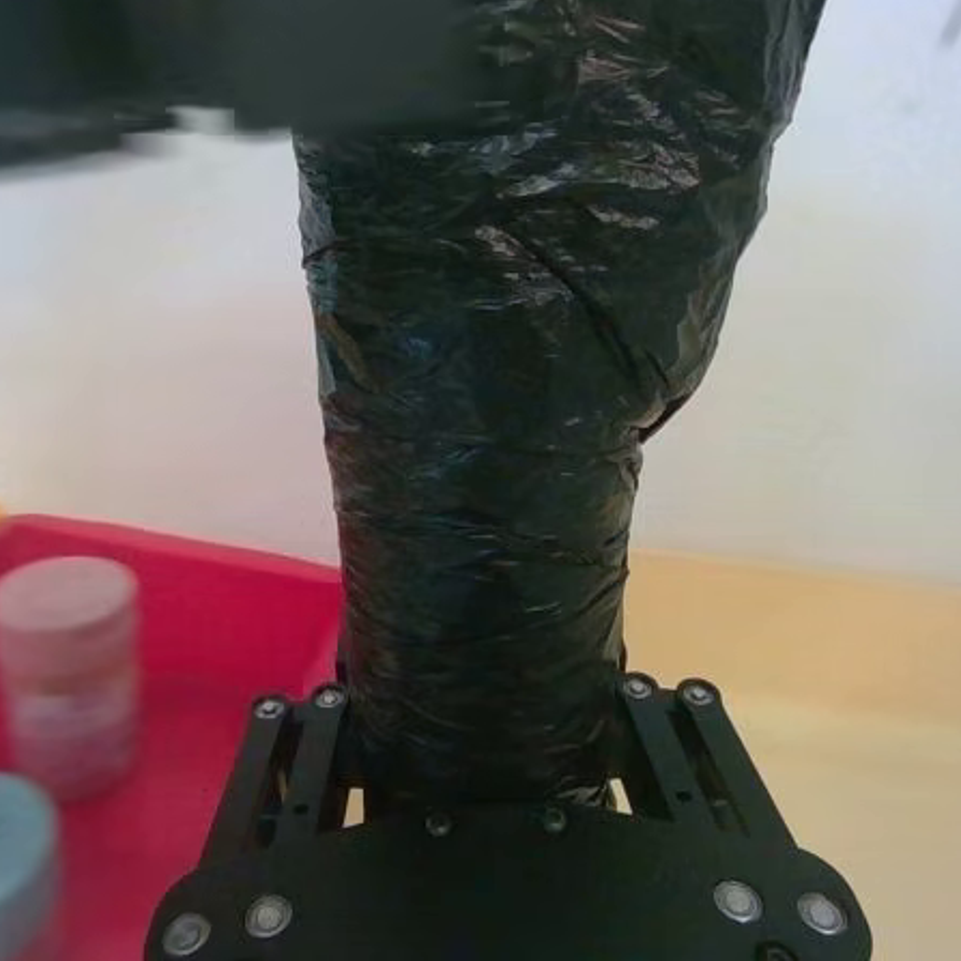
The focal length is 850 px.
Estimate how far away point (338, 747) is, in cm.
14.1
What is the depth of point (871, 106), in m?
0.342
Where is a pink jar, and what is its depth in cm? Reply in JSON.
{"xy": [61, 615], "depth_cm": 29.5}
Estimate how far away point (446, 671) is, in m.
0.123
